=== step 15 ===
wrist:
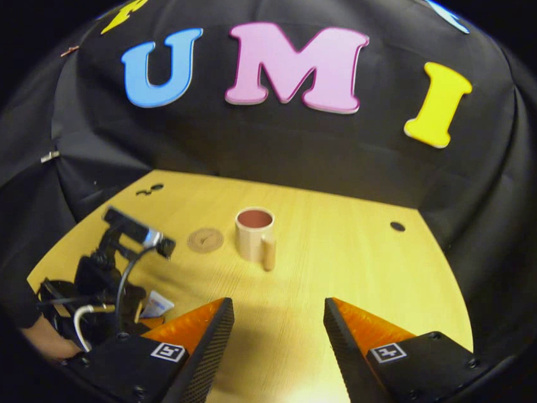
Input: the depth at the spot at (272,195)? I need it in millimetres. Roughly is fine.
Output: about 643 millimeters
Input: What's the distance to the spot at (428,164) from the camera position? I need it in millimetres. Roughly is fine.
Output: about 473 millimeters
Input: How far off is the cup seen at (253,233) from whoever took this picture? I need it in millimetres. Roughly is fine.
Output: about 368 millimeters
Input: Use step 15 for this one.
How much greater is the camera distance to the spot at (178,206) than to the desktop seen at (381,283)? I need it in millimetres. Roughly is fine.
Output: about 228 millimeters
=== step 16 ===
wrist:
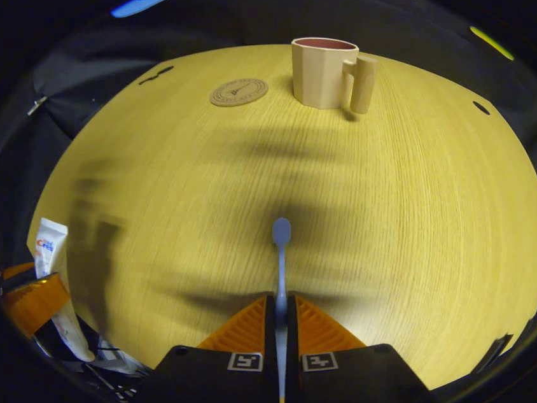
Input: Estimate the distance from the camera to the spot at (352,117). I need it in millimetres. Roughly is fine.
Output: about 219 millimeters
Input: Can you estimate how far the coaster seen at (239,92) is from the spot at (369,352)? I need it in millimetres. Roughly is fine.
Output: about 347 millimeters
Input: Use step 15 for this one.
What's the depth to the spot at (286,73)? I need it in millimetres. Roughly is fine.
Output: about 419 millimeters
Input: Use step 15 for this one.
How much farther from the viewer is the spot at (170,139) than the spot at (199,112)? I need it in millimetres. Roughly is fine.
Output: about 90 millimeters
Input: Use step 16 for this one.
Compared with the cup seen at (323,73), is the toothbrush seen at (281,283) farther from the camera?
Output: no
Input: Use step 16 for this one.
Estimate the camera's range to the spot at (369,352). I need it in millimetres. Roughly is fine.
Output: about 57 millimeters
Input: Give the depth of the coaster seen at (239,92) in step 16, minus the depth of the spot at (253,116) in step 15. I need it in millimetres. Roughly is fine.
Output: -257 millimeters
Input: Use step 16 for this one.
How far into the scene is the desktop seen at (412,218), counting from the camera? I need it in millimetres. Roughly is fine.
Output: about 156 millimeters
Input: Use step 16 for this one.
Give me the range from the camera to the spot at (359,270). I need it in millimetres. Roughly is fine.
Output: about 144 millimeters
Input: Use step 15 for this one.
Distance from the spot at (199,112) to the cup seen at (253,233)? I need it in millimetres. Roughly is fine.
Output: about 451 millimeters
